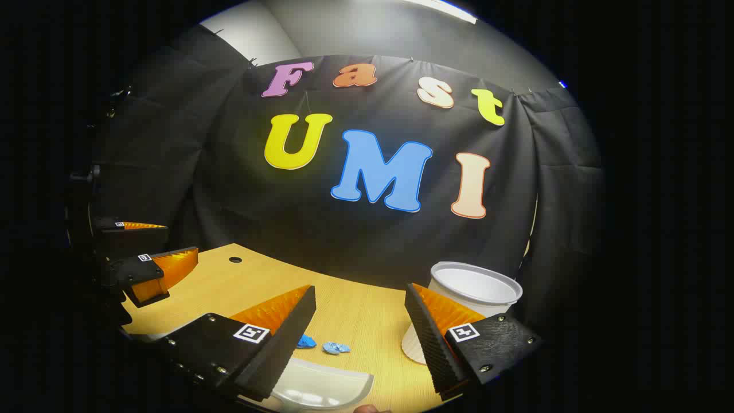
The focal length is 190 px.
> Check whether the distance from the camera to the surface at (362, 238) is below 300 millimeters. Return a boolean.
false
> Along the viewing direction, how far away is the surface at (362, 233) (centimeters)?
around 56.3 centimeters
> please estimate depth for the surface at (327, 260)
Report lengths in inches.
around 23.1 inches
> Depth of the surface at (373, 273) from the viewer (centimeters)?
around 58.4 centimeters
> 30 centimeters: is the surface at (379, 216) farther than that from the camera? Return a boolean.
true
